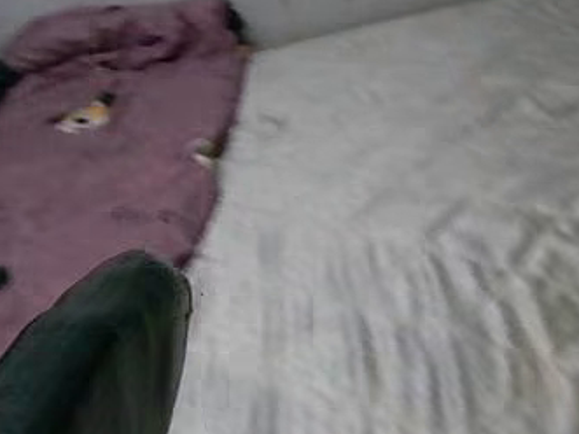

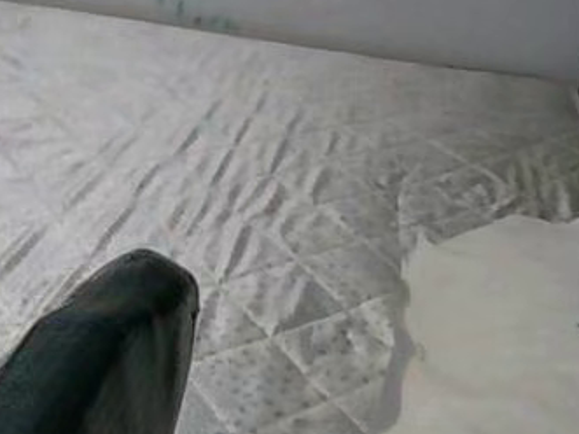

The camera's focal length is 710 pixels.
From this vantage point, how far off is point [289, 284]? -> 77.4 centimetres.
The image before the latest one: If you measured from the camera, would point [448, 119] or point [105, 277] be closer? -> Point [105, 277].
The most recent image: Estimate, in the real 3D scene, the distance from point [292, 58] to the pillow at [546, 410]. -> 104.8 centimetres.
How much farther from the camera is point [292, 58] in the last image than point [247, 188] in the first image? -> 48.5 centimetres.
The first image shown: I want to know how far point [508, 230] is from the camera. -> 65.5 centimetres.
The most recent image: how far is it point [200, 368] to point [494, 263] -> 28.3 centimetres.
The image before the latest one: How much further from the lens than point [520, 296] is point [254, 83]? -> 65.6 centimetres.
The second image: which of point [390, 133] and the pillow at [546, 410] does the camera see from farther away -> Point [390, 133].
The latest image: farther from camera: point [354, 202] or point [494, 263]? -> Point [354, 202].
